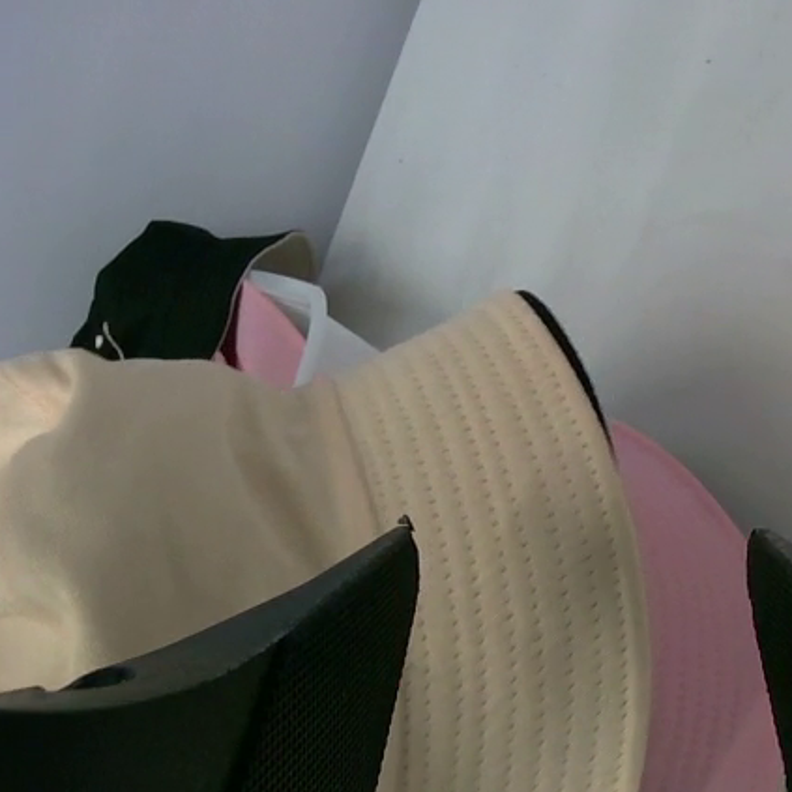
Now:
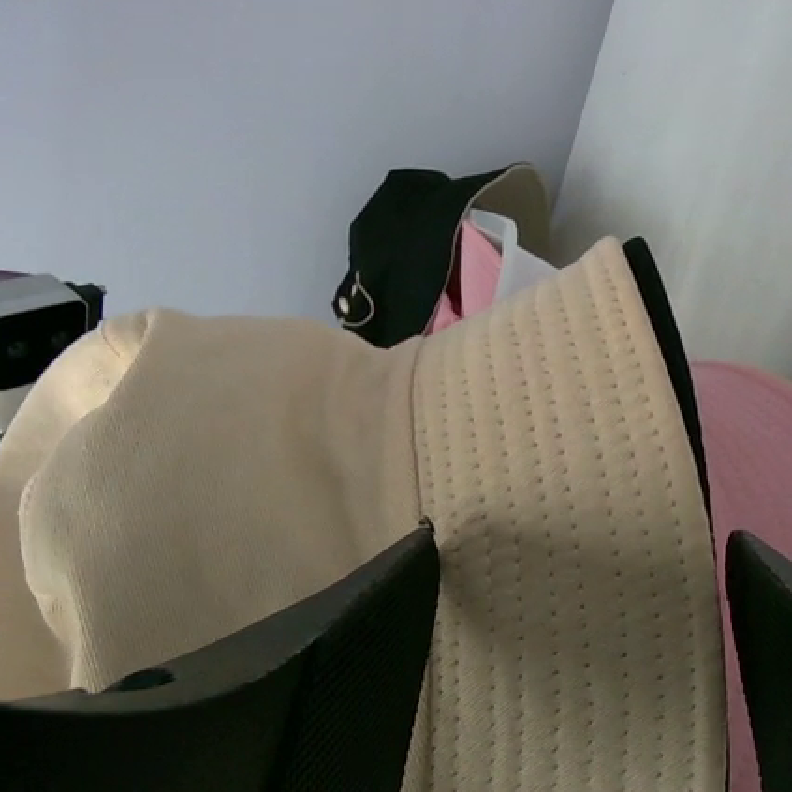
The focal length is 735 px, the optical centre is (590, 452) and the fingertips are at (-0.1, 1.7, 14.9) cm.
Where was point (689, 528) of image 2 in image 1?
[616, 517]
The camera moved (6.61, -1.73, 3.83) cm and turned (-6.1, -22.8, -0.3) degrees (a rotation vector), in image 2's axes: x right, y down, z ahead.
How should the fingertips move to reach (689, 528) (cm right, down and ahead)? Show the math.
Match in image 1: (616, 517)
Lens distortion: small
Without the rotation = (616, 517) rotated by (6.1, 22.8, 0.3) degrees = (929, 441)
Shift in x = 929 - 689 = 240 px
Pixels from centre = 929 - 590 = 339 px
Depth = (focal length * move right - pixels from centre * move ahead) / shift = (735 * 6.61 - 339 * 3.83) / 240 = (4858.35 - 1298.37) / 240 = 3559.98 / 240 = 14.8 cm
Right of the camera = (x - centre x) * depth / focal length = (689 - 590) * 14.8 / 735 = 2.0 cm
Down from the camera = (y - centre y) * depth / focal length = (528 - 452) * 14.8 / 735 = 1.5 cm
Offset = (right, down, depth) - fingertips = (2.0, 1.5, 14.8) - (-0.1, 1.7, 14.9) = (2.1, -0.2, -0.1) cm
Would the fingertips close on that exact spot? maybe
